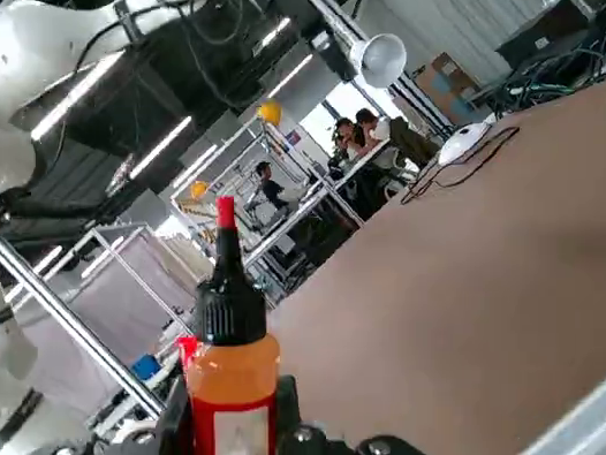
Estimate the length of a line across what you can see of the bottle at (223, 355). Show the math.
Real size ~ 2.4 cm
Endpoints: (193, 354), (278, 357)
Size in the image = sqrt((278 - 193)**2 + (357 - 354)**2) = 85 px
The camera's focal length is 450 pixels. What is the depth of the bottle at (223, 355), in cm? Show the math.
Distance from the camera = focal length * real size / size in the image = 450 * 2.4 / 85 = 12.7 cm
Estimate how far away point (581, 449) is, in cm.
23.3
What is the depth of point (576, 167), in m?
0.518
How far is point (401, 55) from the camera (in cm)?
97.8
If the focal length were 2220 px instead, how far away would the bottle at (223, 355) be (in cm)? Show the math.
Distance from the camera = focal length * real size / size in the image = 2220 * 2.4 / 85 = 62.7 cm
